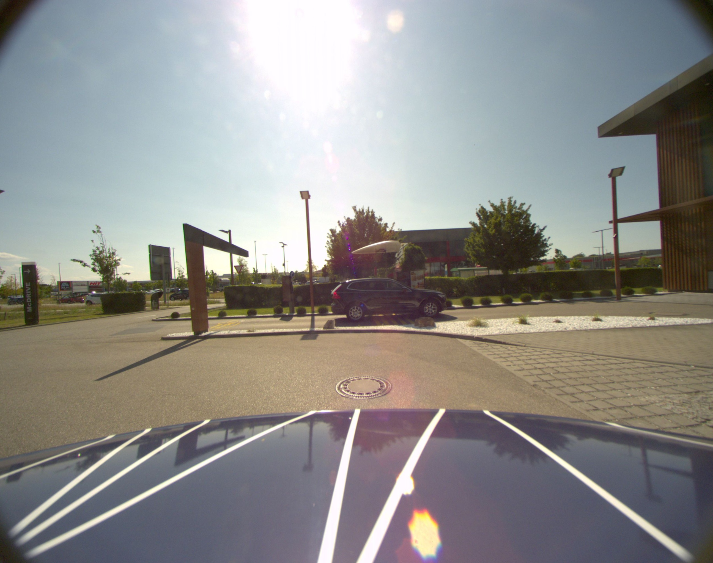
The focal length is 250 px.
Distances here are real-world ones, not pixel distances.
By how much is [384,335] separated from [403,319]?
362cm

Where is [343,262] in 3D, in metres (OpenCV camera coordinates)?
(-0.92, -1.34, 15.66)

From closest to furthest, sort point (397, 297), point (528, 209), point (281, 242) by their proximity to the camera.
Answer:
point (397, 297), point (528, 209), point (281, 242)

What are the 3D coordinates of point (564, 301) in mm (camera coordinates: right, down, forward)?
(9971, 860, 12112)

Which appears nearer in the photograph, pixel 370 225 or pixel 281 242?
pixel 370 225

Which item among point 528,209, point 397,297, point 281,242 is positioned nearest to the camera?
point 397,297

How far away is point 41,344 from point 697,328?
60.4 feet

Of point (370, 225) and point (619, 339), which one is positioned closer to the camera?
point (619, 339)

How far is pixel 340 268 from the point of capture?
16492 mm

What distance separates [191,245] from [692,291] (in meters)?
20.9

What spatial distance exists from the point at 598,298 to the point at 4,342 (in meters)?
24.5

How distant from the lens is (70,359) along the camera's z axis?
238 inches

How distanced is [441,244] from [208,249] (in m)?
52.3

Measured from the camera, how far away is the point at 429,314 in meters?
9.50

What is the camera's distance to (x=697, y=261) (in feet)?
37.1

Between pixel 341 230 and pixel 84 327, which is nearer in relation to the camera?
pixel 84 327

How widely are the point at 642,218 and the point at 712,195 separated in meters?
2.06

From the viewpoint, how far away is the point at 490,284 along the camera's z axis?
1721cm

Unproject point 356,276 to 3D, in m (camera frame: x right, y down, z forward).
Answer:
(-0.13, -0.51, 17.67)

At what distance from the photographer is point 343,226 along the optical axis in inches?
653

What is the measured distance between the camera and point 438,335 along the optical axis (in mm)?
6708

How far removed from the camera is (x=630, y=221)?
13.0 metres

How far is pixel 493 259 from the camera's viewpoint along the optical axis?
56.5ft
